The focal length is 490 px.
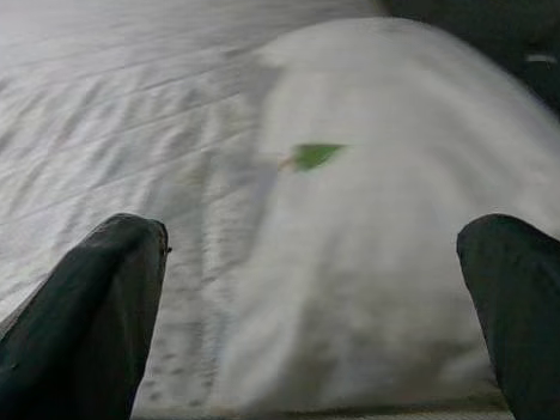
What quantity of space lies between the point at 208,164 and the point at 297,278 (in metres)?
0.323

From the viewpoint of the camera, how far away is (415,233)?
356mm

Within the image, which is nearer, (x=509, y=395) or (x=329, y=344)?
(x=509, y=395)

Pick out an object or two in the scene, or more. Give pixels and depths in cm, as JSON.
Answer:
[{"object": "white pillow", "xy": [409, 193], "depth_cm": 37.4}]

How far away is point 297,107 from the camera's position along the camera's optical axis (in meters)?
0.495

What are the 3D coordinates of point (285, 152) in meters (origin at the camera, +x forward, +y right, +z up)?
(0.451, 0.005, 0.053)

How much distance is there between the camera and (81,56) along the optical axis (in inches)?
34.03

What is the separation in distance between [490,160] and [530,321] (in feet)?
1.119

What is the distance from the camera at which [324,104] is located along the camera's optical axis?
475 millimetres

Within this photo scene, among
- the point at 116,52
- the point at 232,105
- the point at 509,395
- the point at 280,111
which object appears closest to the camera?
the point at 509,395

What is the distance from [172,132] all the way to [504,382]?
65.3 centimetres

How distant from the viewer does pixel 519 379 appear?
0.083m

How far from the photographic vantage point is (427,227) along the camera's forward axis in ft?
1.170

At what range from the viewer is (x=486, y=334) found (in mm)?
97

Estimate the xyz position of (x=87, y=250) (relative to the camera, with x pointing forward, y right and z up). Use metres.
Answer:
(0.078, -0.030, -0.006)

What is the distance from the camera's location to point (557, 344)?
0.237 feet

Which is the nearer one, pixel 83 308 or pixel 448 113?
pixel 83 308

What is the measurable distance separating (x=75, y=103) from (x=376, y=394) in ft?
1.994
